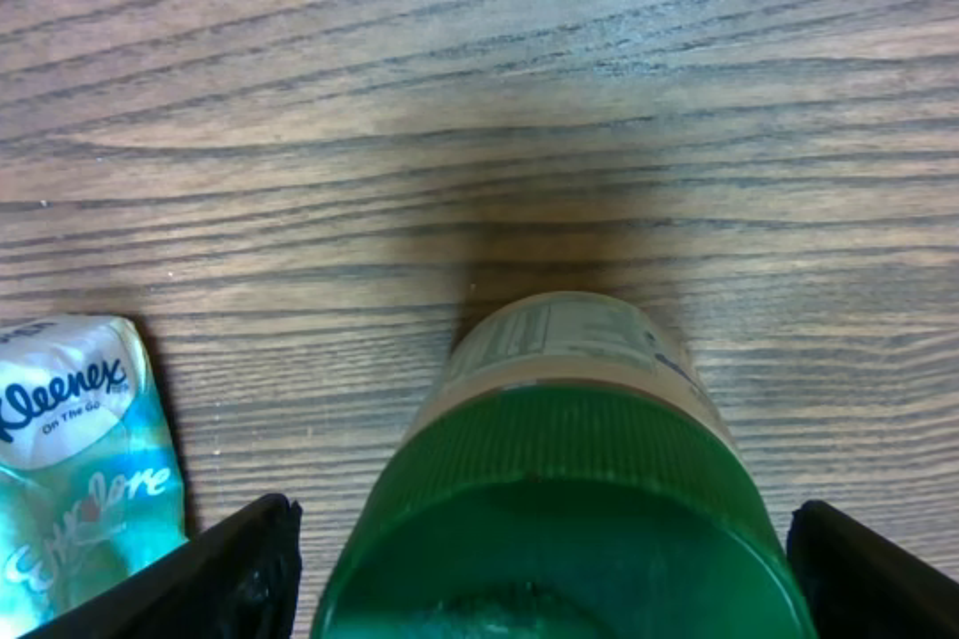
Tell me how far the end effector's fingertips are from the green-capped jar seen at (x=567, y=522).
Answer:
The Euclidean distance from the gripper fingertips to the green-capped jar seen at (x=567, y=522) is 3.2 cm.
